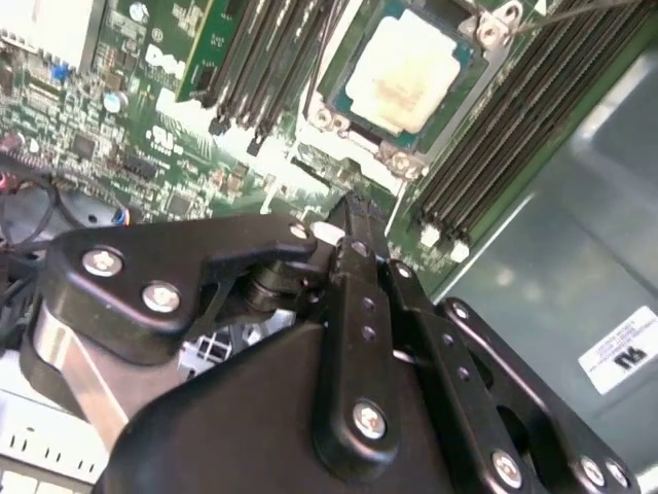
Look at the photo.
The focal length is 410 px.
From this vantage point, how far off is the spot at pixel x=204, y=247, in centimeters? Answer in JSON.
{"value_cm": 8.7}

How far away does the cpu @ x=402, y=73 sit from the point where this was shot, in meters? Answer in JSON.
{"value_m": 0.189}

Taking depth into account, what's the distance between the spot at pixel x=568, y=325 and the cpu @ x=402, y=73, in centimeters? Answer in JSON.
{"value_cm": 13.0}

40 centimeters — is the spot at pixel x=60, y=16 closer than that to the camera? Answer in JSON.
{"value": true}

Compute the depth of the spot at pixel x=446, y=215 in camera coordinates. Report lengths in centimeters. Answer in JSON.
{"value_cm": 23.1}

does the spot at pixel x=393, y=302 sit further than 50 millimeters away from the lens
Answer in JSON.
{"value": true}

